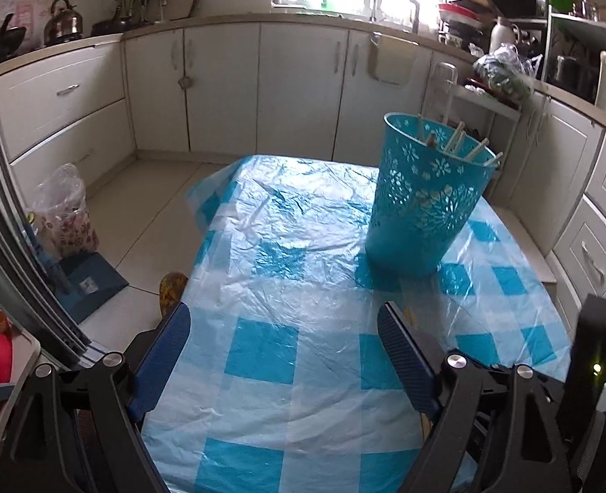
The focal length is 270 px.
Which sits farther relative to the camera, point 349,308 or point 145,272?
point 145,272

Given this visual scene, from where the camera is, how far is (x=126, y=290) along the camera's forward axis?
2.345 feet

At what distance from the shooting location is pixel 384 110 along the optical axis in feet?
3.448

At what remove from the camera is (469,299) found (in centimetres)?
28.4

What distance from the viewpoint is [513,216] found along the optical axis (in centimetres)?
80.6

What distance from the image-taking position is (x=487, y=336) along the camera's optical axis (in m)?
0.243

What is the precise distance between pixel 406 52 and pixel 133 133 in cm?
142.8

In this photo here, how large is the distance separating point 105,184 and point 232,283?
52.19 inches

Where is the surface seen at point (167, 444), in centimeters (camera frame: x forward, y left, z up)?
(13.6, 9.2, -14.3)

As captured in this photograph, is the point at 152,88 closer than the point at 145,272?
No

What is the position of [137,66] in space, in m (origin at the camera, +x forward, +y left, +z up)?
(0.946, 0.820, 0.902)

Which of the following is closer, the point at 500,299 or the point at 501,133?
the point at 500,299

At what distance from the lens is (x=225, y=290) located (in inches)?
10.01

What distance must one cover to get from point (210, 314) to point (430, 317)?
223 millimetres

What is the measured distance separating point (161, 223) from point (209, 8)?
138.4 centimetres

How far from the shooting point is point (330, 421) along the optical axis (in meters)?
0.175

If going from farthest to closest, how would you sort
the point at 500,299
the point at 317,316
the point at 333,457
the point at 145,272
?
the point at 145,272 > the point at 500,299 > the point at 317,316 > the point at 333,457

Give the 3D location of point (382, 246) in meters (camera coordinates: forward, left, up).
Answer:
(0.293, -0.089, -0.001)

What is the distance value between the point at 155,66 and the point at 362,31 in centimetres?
97.4

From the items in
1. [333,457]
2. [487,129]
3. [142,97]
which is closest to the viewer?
[333,457]

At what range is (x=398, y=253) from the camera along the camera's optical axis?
0.917 feet

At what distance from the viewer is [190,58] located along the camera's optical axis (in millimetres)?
938

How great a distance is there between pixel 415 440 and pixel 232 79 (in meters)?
1.301
